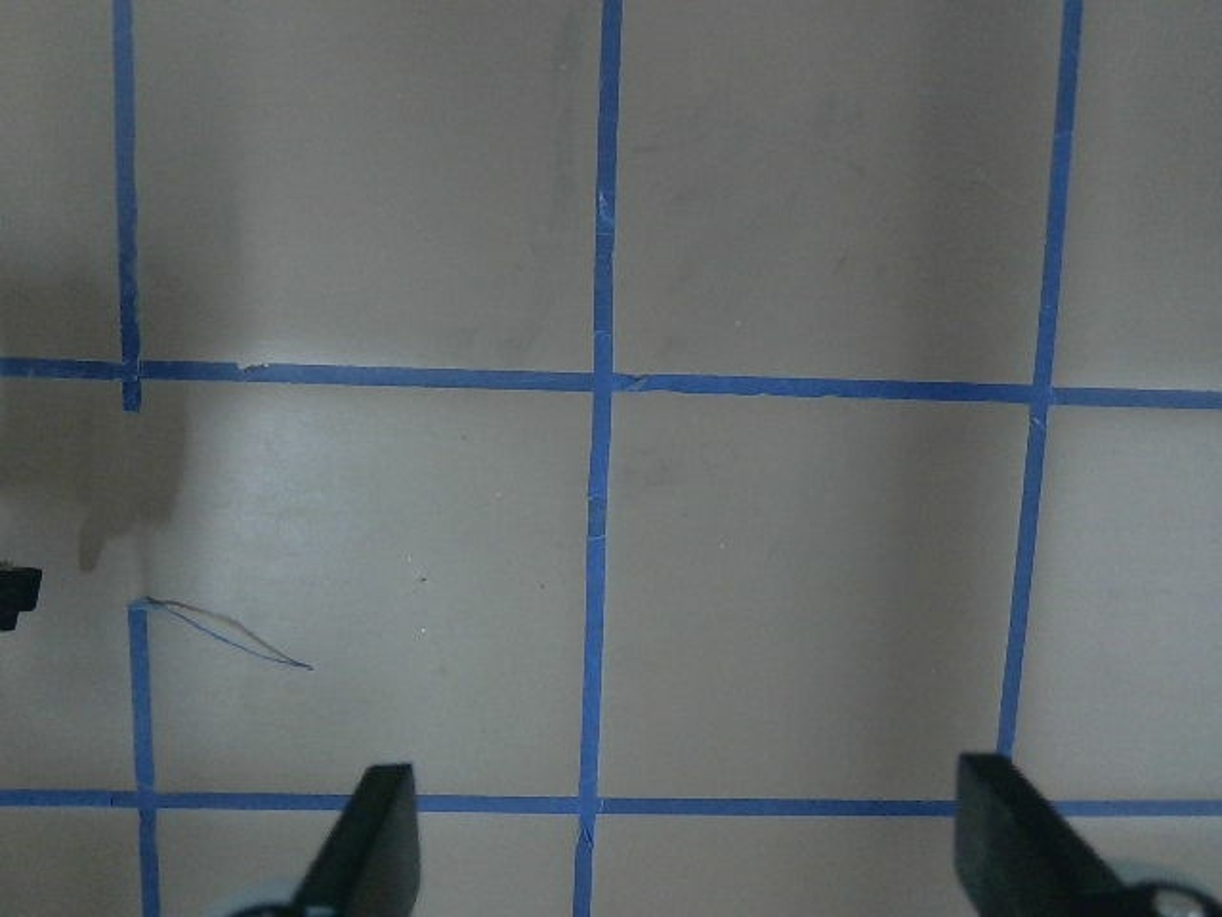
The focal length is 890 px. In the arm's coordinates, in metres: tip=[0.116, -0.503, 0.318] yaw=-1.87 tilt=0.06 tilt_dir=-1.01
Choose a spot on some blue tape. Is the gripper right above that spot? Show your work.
Blue tape: pixel (1041, 377)
Spot straight below the gripper: (616, 525)
Offset right in the picture ≈ 0.231 m
Offset up in the picture ≈ 0.076 m
Picture right, in the arm's axes = (cos(yaw), sin(yaw)) = (cos(-1.87), sin(-1.87)) = (-0.295, -0.956)
Picture up, in the arm's axes = (-sin(yaw), cos(yaw)) = (0.956, -0.295)
Move = offset right * picture right + offset up * picture up = 0.231 * (-0.295, -0.956) + 0.076 * (0.956, -0.295) = (0.005, -0.243) m
Goal = tip + move = (0.116, -0.503) + (0.005, -0.243) = (0.121, -0.746) m
Distance to move = sqrt(0.005^2 + (-0.243)^2) = 0.243 m
Lined up (within 0.02 m)? 0.243 >= 0.02, so no
